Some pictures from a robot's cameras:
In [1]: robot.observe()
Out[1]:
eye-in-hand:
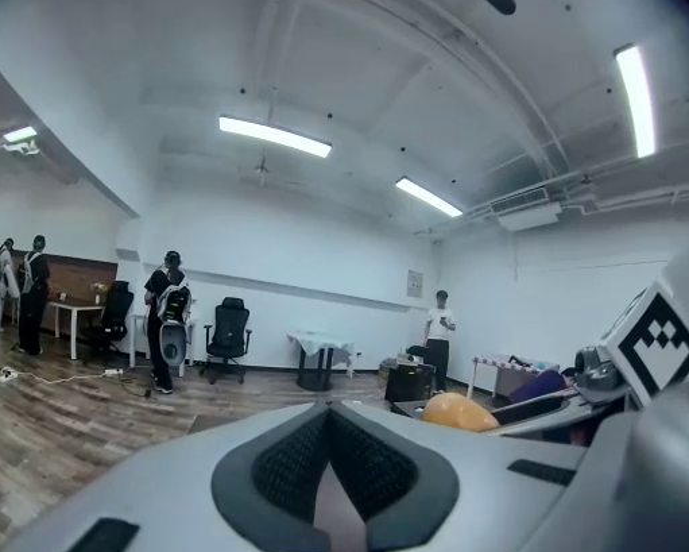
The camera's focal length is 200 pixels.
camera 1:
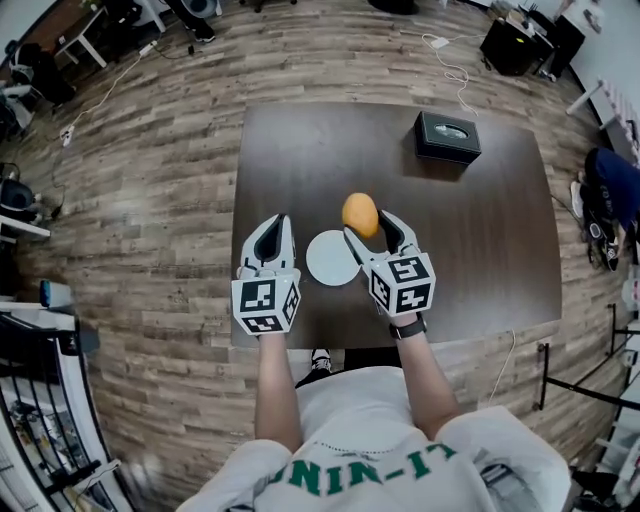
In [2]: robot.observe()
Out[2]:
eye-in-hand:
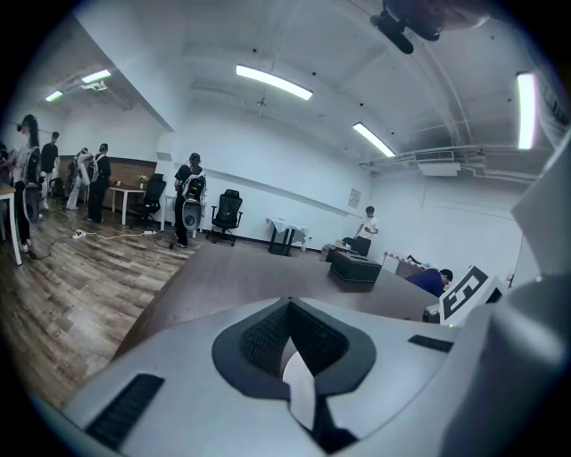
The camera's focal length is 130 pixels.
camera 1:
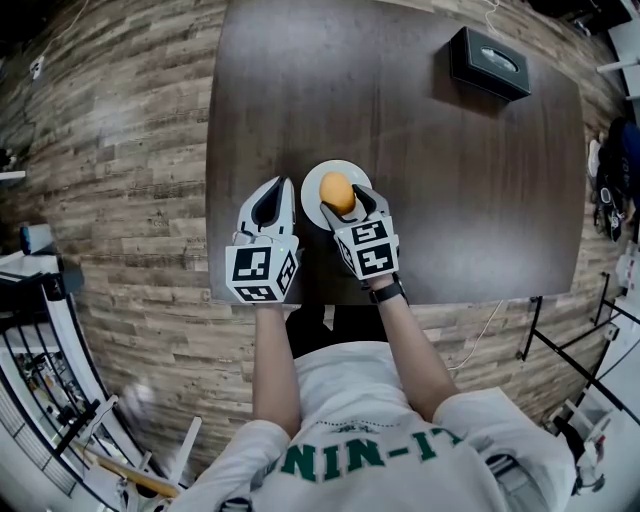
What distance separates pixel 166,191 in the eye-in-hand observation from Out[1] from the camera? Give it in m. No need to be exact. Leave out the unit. 2.7
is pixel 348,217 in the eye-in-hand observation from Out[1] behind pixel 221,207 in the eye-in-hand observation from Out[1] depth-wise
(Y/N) Y.
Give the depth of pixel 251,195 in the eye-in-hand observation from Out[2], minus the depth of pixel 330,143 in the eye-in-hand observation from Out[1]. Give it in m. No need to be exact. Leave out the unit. 1.1
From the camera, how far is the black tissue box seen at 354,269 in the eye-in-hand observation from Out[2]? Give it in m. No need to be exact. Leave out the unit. 0.6
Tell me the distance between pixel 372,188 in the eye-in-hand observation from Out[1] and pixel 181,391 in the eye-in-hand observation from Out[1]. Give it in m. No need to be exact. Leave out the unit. 4.3
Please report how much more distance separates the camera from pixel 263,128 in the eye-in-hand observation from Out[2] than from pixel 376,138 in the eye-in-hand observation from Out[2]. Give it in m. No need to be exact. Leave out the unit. 0.8
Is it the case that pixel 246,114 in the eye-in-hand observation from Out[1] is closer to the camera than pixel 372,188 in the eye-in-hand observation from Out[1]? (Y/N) Y.
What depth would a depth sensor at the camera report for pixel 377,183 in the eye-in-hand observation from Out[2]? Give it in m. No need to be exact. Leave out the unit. 4.1
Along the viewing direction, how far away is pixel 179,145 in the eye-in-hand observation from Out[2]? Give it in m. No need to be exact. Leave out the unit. 2.4
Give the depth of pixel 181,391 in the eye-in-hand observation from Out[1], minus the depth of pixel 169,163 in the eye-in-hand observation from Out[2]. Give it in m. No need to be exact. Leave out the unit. -0.7
